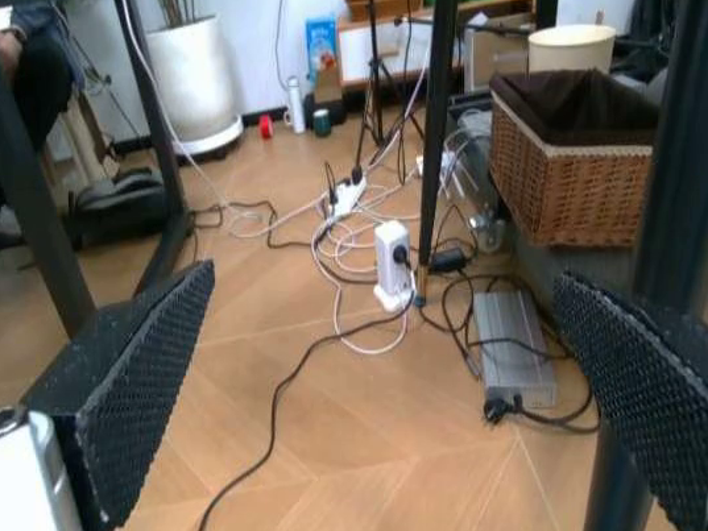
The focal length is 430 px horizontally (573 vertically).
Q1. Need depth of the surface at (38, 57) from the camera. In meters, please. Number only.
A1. 1.4

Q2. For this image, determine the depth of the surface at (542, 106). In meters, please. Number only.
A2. 1.3

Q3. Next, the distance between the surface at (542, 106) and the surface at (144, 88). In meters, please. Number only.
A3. 1.3

